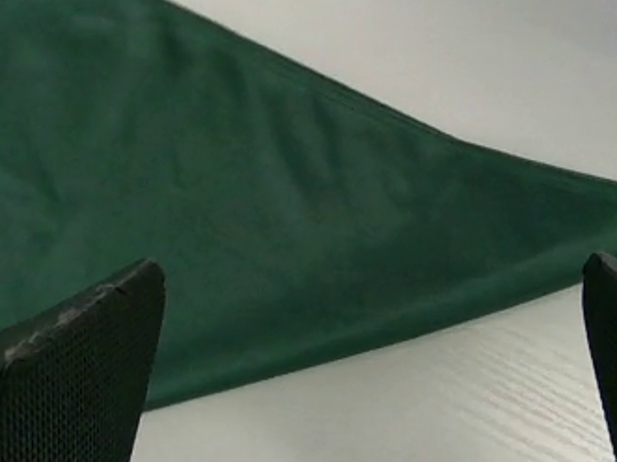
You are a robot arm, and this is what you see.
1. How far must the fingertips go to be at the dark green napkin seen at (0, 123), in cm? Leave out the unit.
27
